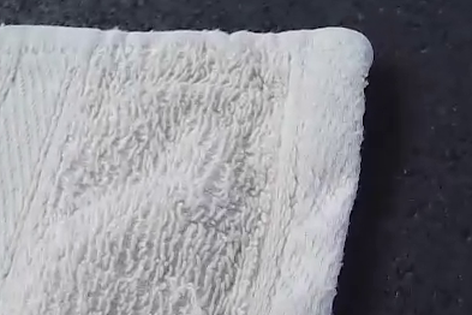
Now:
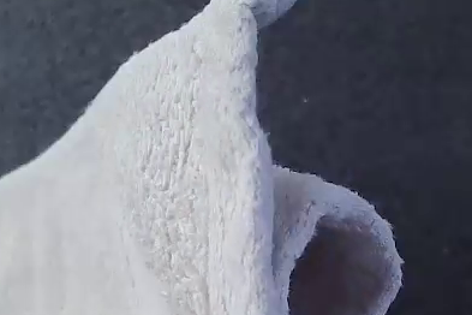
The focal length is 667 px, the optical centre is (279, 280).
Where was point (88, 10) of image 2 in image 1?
out of view
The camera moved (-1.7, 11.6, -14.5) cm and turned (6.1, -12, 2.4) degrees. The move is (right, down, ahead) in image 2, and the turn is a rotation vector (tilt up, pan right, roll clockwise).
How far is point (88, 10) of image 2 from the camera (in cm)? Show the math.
In image 1: out of view, so can't triangulate
Estimated depth ≈ 32.9 cm
